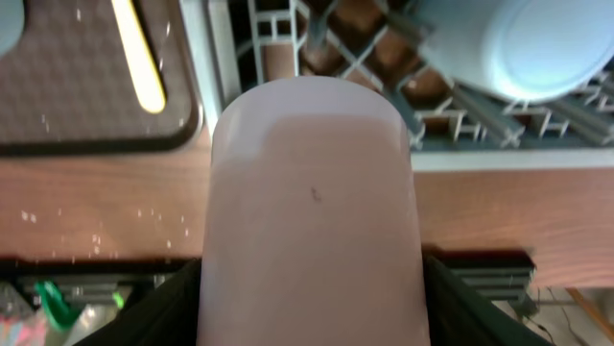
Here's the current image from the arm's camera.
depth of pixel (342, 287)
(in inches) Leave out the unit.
2.7

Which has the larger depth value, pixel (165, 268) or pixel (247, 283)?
pixel (165, 268)

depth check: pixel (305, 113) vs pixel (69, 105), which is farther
pixel (69, 105)

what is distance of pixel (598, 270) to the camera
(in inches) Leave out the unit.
13.9

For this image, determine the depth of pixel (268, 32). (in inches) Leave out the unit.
8.6

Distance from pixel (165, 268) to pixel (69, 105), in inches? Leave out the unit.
8.2

